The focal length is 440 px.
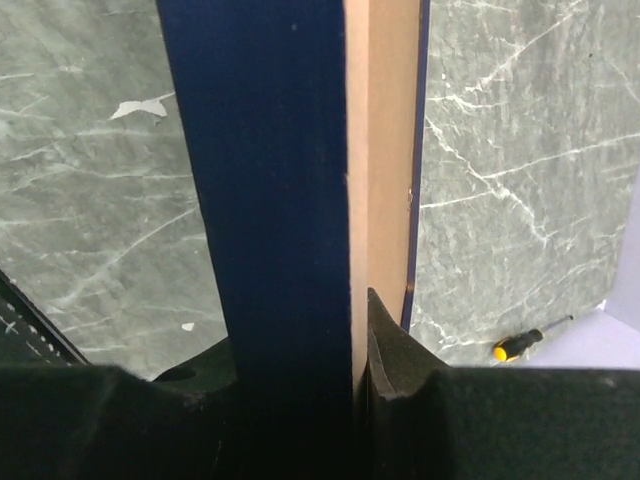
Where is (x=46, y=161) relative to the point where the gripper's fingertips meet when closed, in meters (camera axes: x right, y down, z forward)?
(-0.166, -0.065, 0.116)

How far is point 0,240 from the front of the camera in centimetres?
27.3

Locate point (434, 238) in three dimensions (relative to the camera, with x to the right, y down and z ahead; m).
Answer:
(0.123, -0.002, 0.460)

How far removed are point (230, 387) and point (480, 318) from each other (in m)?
0.57

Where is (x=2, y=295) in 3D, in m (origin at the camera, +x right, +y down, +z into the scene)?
(-0.203, 0.036, 0.288)

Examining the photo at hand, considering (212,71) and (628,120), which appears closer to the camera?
(212,71)

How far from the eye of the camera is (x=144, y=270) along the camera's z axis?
0.32m

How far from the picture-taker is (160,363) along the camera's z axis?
1.202 feet

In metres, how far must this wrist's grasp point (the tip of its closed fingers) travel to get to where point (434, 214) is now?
0.32

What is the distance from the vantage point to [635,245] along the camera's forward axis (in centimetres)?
67.3

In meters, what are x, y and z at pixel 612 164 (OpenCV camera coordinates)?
(0.402, -0.104, 0.568)

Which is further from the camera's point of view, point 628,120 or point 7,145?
point 628,120

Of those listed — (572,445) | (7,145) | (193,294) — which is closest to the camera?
(572,445)

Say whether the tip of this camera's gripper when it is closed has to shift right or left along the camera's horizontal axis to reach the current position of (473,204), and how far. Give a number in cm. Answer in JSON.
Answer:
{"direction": "right", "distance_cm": 16.5}

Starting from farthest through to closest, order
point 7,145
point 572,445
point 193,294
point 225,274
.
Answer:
1. point 193,294
2. point 7,145
3. point 225,274
4. point 572,445

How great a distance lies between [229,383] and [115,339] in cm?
31.0

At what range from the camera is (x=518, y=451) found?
2.9 centimetres

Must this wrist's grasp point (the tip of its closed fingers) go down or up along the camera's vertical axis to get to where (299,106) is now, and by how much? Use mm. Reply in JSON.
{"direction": "up", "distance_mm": 33}

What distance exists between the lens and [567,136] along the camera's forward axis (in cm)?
49.4

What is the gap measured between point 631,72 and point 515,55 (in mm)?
217

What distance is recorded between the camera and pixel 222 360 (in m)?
0.08

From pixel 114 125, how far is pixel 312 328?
257mm

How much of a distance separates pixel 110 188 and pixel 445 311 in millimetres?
398

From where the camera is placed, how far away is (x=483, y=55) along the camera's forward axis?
0.38 meters

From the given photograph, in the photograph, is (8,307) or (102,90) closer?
(102,90)

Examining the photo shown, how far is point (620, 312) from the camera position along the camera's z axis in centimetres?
76.7

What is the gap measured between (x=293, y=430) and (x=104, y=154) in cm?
25.5
